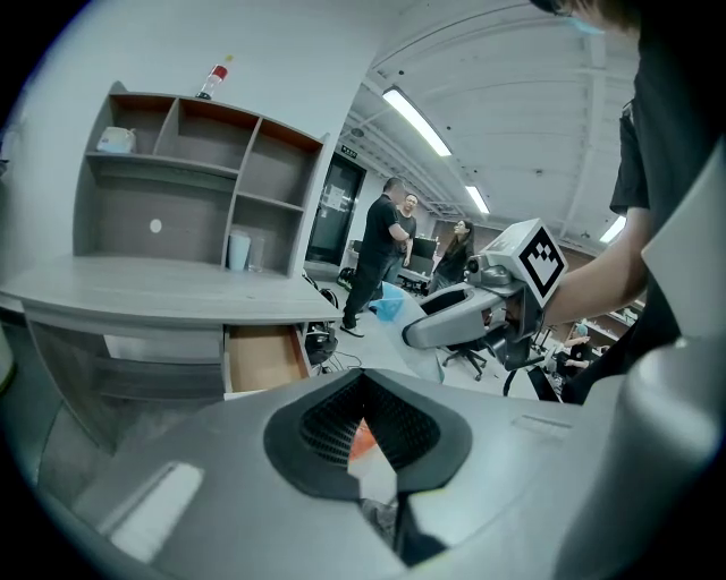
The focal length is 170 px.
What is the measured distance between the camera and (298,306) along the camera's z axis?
451 millimetres

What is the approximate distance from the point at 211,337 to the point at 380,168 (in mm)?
4246

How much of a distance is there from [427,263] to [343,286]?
5.848 feet

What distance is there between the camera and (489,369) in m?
1.767

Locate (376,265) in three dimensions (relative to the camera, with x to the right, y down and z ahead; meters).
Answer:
(0.121, -0.194, 1.524)

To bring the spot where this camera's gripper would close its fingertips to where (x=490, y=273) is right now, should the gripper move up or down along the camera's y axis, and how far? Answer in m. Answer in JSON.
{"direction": "up", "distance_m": 0.068}

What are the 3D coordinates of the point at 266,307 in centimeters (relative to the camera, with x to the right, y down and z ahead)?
(-23.6, 5.0, 38.6)

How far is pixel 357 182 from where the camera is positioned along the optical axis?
11.812 feet

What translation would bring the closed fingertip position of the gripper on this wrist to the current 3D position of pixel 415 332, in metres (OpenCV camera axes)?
(0.045, -0.008, 0.053)

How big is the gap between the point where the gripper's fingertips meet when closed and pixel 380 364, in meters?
1.518

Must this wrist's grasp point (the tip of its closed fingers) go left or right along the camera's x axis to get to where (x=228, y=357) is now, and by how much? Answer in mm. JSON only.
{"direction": "left", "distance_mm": 301}

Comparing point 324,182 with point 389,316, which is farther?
point 324,182

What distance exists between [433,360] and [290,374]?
37.1 cm

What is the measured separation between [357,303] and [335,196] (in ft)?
9.192

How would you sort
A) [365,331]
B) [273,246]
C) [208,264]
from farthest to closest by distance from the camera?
[365,331], [273,246], [208,264]

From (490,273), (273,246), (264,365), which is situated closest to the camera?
(490,273)

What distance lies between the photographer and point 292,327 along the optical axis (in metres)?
0.478

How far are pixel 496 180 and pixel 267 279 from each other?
4.048m

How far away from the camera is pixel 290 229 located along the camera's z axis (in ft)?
2.292

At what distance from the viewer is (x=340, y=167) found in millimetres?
3243

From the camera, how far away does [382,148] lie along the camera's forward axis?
8.848ft

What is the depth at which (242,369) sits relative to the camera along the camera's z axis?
34.3cm

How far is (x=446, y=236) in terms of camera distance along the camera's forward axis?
5.079 metres

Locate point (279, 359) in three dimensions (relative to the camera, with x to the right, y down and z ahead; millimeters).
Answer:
(-223, 196, 416)

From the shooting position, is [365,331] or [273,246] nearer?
[273,246]

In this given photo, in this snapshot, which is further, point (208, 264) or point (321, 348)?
point (321, 348)

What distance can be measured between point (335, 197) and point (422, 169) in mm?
1942
